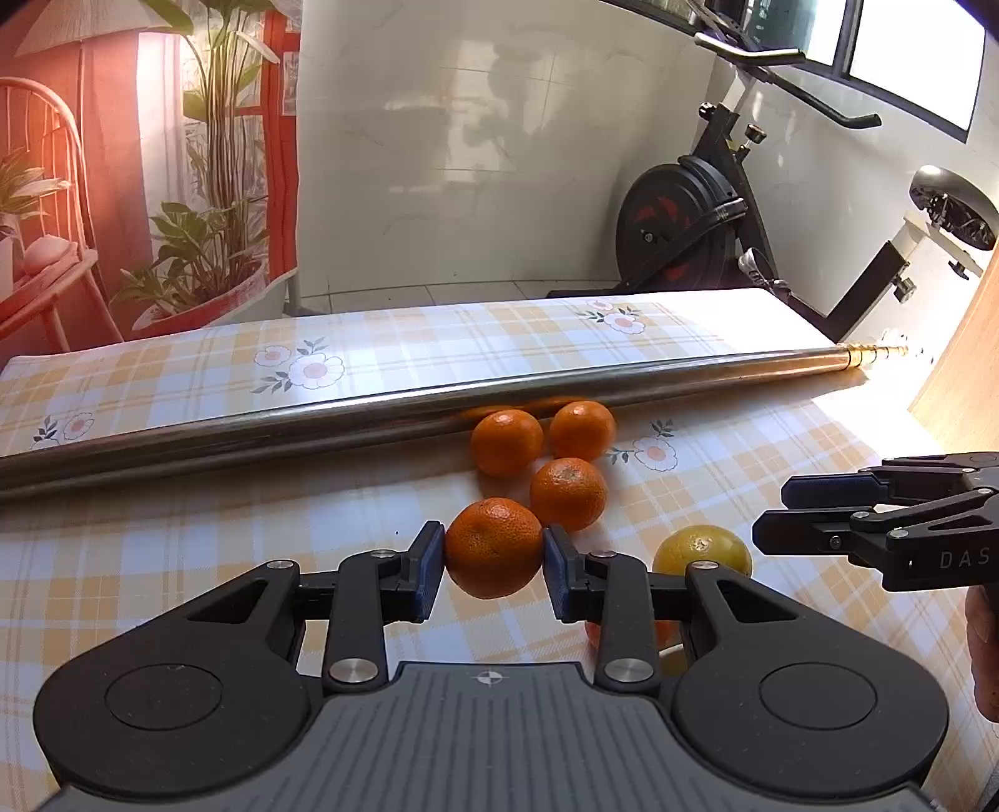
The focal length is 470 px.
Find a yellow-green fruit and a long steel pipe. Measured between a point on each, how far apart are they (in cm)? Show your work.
Yellow-green fruit: pixel (698, 542), depth ≈ 18.7 cm
Long steel pipe: pixel (192, 446), depth ≈ 20.9 cm
Gap across the image ≈ 25.1 cm
Depth gap = 20.9 - 18.7 = 2.2 cm
Distance = sqrt(gap across the image^2 + depth gap^2) = sqrt(25.1^2 + 2.2^2) = 25.2 cm
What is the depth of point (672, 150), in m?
1.311
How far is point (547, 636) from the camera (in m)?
0.190
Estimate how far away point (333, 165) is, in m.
1.046
